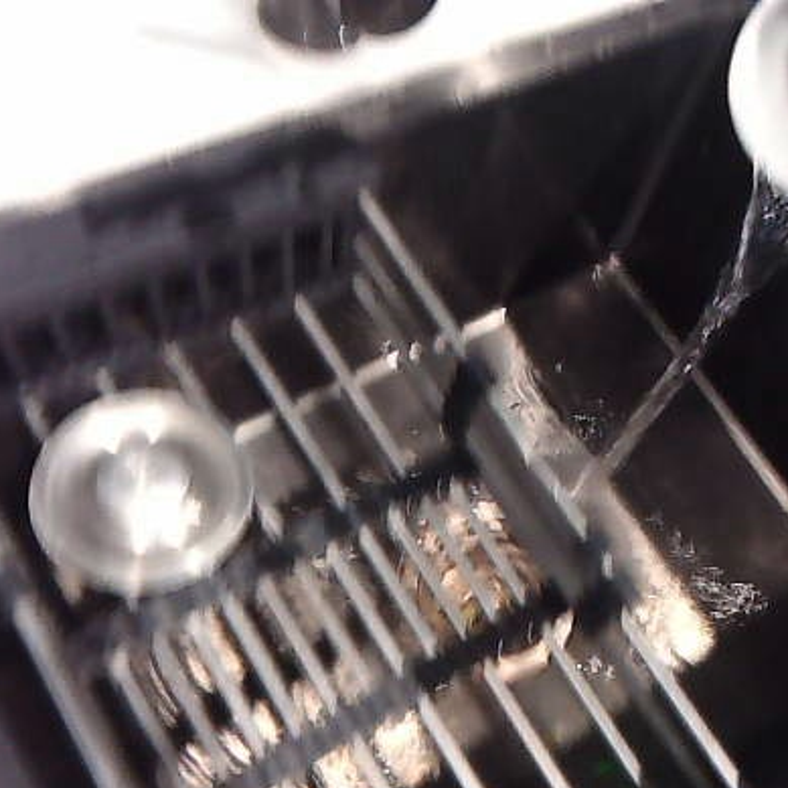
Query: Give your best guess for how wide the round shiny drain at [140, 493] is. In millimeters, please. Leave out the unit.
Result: 89
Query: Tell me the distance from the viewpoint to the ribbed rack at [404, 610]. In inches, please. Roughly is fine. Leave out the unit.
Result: 16
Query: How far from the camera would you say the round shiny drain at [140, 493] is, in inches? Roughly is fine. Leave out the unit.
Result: 15
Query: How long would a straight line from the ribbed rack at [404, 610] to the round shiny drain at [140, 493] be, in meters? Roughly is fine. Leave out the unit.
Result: 0.12
